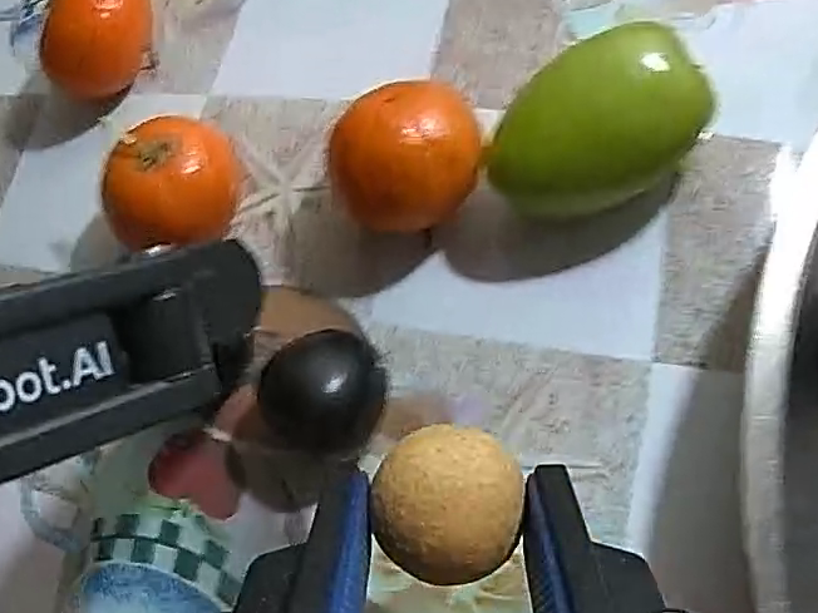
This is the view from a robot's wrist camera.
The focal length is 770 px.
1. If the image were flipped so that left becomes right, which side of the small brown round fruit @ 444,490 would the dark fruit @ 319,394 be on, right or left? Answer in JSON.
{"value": "right"}
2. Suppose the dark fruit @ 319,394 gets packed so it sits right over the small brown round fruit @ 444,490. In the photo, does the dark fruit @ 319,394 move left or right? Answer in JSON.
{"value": "right"}
